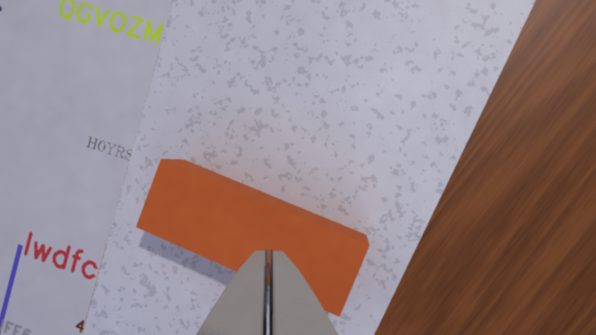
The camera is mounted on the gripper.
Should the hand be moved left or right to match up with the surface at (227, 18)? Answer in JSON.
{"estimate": "left"}

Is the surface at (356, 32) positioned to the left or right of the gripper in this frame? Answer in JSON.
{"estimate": "right"}

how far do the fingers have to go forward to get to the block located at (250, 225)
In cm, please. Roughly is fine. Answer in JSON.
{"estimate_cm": 2}

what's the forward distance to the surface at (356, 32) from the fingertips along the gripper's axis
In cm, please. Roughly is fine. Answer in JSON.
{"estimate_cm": 7}

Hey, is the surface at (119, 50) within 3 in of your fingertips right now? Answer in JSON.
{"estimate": false}

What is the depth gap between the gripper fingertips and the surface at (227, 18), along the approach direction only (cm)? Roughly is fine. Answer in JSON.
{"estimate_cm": 8}

